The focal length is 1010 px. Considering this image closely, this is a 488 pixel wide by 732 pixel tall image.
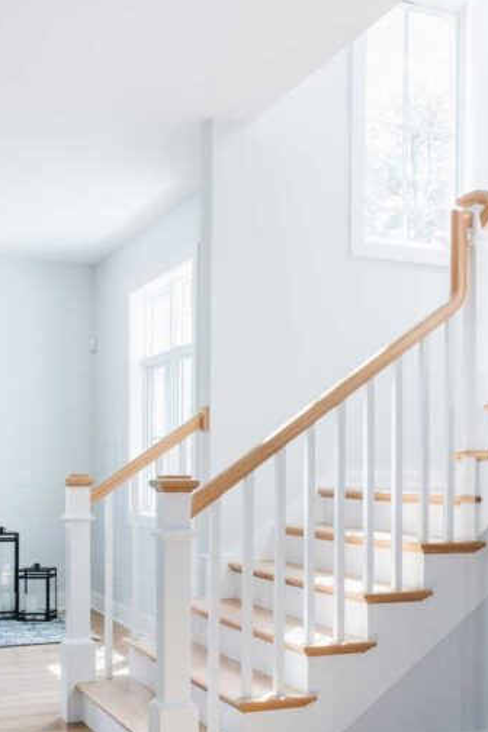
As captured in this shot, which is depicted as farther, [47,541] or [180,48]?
[47,541]

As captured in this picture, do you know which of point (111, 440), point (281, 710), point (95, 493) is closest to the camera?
point (281, 710)

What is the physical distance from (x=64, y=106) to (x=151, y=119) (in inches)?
16.0

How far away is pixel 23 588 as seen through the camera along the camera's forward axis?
25.4 ft

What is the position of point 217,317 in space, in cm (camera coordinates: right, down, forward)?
(-12, -23, 491)

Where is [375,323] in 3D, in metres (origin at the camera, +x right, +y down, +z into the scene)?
(0.69, -0.22, 5.27)

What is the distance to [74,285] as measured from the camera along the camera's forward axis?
8.29 meters

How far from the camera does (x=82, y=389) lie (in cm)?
822

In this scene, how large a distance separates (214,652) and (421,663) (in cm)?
88

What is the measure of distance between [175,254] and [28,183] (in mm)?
958

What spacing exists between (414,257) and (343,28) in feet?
5.53

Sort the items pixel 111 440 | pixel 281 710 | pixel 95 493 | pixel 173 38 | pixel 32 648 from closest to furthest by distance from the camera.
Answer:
pixel 281 710 < pixel 173 38 < pixel 95 493 < pixel 32 648 < pixel 111 440

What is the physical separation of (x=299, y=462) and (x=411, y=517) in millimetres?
958

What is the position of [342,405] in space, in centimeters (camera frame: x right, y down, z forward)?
(35, 15, 361)

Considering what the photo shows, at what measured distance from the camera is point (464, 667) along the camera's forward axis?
376cm

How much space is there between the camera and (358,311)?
5.24m

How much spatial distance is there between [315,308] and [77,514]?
61.5 inches

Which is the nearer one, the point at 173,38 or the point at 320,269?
the point at 173,38

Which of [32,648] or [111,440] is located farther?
[111,440]

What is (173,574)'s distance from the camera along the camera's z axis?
3286 millimetres

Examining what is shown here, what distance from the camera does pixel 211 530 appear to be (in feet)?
10.8

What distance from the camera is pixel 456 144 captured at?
221 inches

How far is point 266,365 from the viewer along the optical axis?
500cm
